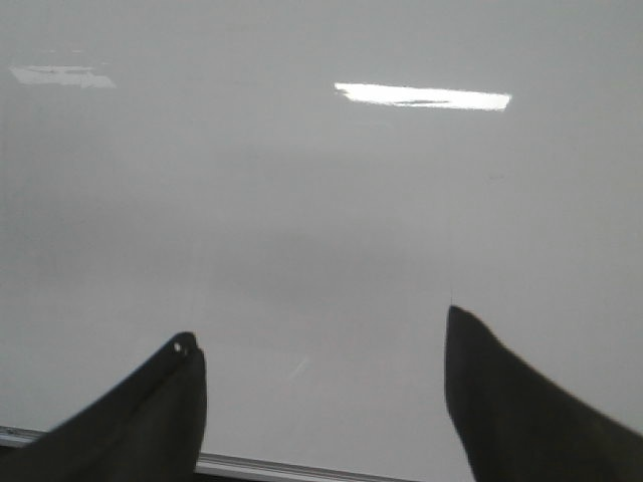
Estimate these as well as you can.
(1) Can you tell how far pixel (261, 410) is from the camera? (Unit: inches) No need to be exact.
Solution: 16 in
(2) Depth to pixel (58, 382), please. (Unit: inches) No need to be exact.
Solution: 16 in
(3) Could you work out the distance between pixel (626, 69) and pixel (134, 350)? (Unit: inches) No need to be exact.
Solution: 16 in
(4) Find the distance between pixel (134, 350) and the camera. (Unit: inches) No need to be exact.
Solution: 16 in
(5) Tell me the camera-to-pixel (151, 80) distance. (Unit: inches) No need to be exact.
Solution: 14 in
